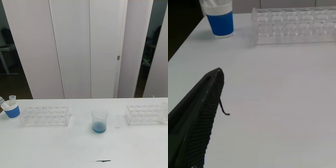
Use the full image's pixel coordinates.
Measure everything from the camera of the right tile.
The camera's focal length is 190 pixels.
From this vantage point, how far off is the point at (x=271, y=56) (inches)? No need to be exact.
Along the camera's viewing axis, the point at (x=271, y=56) is 18 in out.
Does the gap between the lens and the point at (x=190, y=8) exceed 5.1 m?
no
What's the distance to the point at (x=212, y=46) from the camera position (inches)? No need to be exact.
The point at (x=212, y=46) sits 20 in from the camera.
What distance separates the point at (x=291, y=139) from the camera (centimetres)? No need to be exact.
The camera sees the point at (x=291, y=139) at a depth of 28 cm.
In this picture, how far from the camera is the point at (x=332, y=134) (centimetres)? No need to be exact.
Seen from the camera, the point at (x=332, y=134) lies at a depth of 27 cm.
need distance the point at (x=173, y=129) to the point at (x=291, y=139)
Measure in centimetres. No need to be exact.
The point at (x=173, y=129) and the point at (x=291, y=139) sit about 22 cm from each other.
